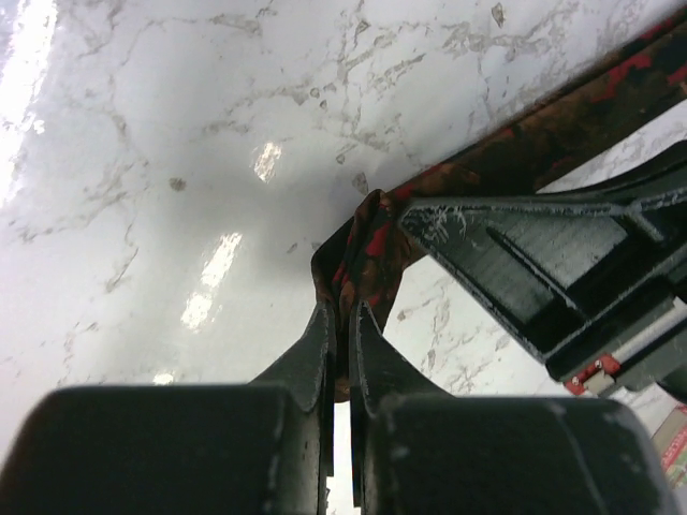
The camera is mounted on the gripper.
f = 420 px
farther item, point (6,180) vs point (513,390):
point (513,390)
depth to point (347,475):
107 millimeters
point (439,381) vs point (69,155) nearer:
point (69,155)
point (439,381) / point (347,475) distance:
178 millimeters
